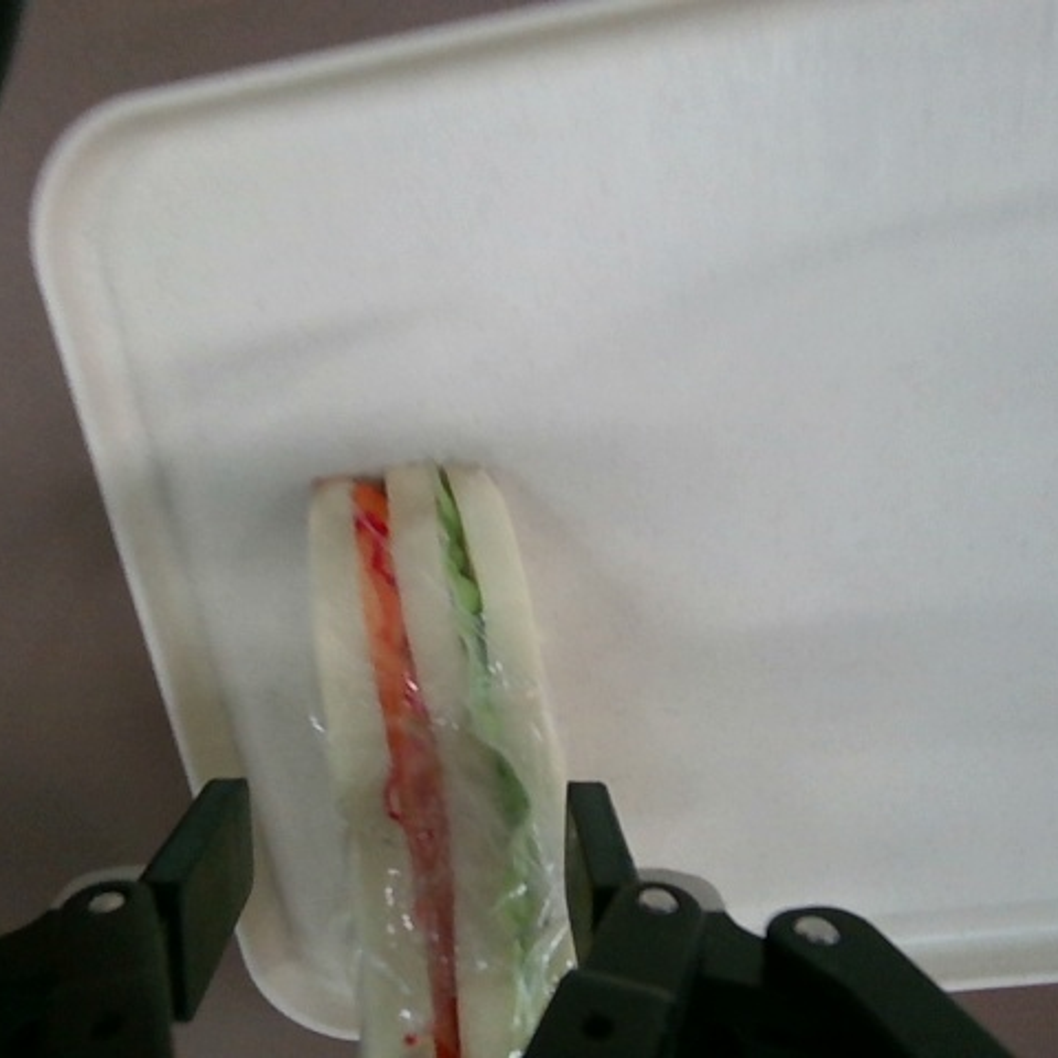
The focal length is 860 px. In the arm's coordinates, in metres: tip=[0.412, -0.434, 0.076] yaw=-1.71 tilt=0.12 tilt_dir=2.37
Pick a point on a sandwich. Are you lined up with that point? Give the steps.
Sandwich: at (426, 728)
Where the gripper would land: (420, 777)
Offset right in the image ≈ 0.001 m
Offset up in the image ≈ 0.008 m
Image right, in the arm's axes = (cos(yaw), sin(yaw)) = (cos(-1.71), sin(-1.71)) = (-0.139, -0.990)
Image up, in the arm's axes = (-sin(yaw), cos(yaw)) = (0.990, -0.139)
Move = offset right * image right + offset up * image up = 0.001 * (-0.139, -0.990) + 0.008 * (0.990, -0.139) = (0.008, -0.002) m
New position = tip + move = (0.412, -0.434) + (0.008, -0.002) = (0.420, -0.436) m
Distance to move = sqrt(0.008^2 + (-0.002)^2) = 0.008 m
Lined up (within 0.02 m)? 0.008 < 0.02, so yes
